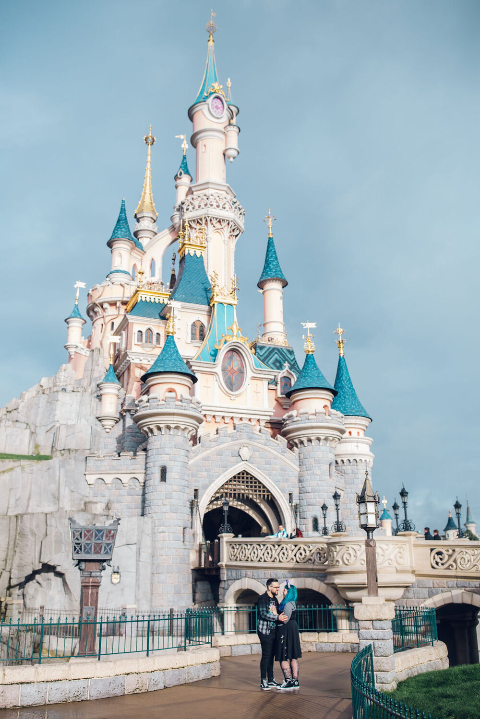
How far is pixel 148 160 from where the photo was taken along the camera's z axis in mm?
56969

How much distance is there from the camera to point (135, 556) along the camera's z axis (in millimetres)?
23250

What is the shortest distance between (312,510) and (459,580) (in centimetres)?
1143

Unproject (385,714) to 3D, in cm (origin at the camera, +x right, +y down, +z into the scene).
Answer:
(138, 339, 608)

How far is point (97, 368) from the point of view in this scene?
41.2 meters

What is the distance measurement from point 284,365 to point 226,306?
5430mm

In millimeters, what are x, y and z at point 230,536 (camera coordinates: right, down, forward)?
(-358, 6432, 23219)

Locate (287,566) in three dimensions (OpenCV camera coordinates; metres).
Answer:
(1.51, 6.57, 20.22)

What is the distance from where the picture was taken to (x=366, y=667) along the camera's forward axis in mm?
9219

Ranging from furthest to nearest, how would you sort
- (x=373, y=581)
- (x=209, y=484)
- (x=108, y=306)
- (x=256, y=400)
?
(x=108, y=306), (x=256, y=400), (x=209, y=484), (x=373, y=581)

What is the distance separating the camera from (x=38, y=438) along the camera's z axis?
3856 cm

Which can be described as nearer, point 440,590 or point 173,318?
point 440,590

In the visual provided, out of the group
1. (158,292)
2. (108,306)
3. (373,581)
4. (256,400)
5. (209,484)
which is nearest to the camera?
(373,581)

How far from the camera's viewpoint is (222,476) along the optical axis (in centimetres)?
2689

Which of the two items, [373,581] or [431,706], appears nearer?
[431,706]

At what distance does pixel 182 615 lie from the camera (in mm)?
21688

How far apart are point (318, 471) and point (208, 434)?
5.08 meters

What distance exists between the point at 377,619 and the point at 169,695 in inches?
133

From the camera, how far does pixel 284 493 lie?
27750mm

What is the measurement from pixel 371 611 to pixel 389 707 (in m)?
4.05

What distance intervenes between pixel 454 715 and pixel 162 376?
65.1 feet

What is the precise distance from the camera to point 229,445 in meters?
27.5

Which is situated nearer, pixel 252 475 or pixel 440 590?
pixel 440 590
